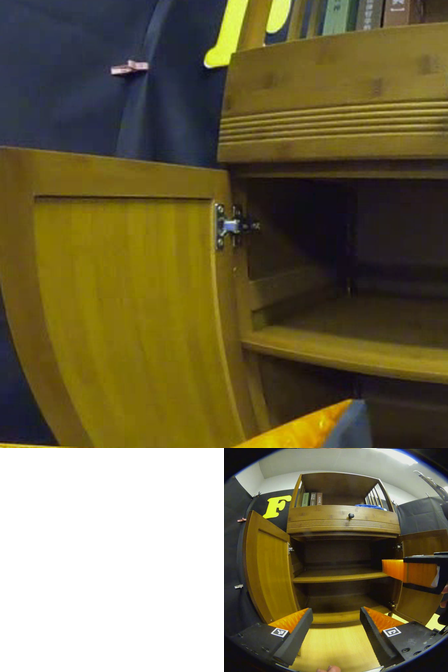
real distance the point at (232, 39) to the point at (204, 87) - 0.051 m
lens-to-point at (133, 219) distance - 0.131 m
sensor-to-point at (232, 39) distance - 0.344 m
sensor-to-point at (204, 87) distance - 0.355 m
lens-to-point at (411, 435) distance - 0.225 m
